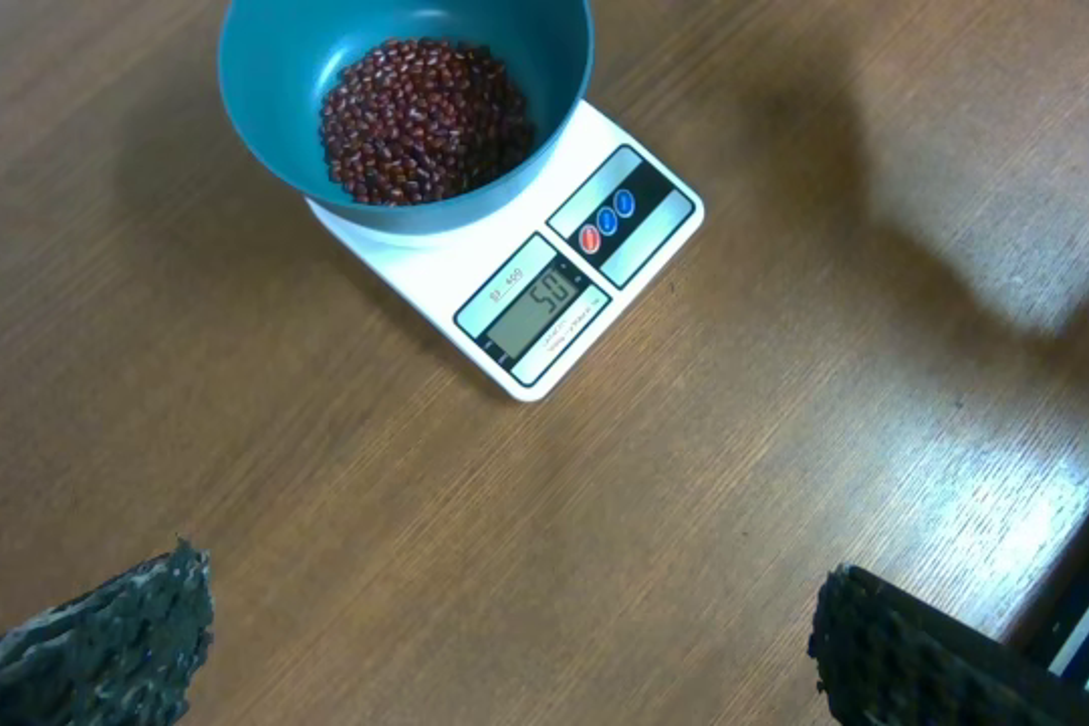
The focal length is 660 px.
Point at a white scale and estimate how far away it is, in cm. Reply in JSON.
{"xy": [529, 279], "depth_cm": 35.0}
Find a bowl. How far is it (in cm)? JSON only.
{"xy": [291, 43], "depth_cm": 33.2}
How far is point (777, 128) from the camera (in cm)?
39.5
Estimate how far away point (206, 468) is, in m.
0.347
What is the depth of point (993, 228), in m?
0.376
